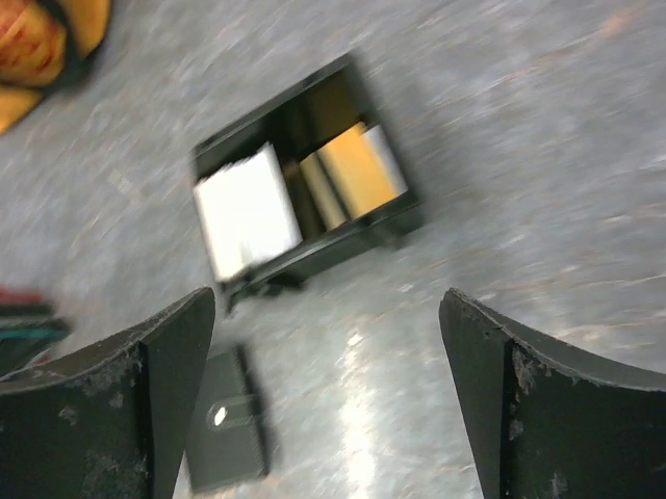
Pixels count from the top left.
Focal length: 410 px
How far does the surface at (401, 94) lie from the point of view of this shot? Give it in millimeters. 335 millimeters.
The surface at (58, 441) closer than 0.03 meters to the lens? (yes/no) No.
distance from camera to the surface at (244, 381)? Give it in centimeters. 32.5 centimeters.
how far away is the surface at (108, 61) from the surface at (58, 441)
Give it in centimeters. 54.7 centimeters.
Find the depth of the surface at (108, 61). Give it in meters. 0.490 meters.
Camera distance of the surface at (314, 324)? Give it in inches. 12.9 inches.
